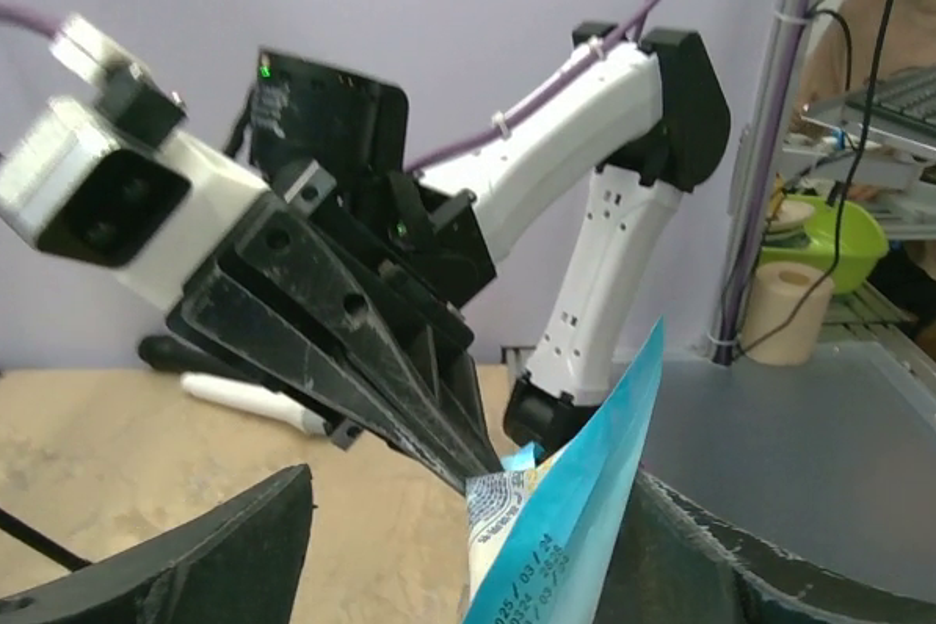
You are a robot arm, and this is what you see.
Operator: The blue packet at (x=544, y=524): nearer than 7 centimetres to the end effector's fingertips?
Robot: Yep.
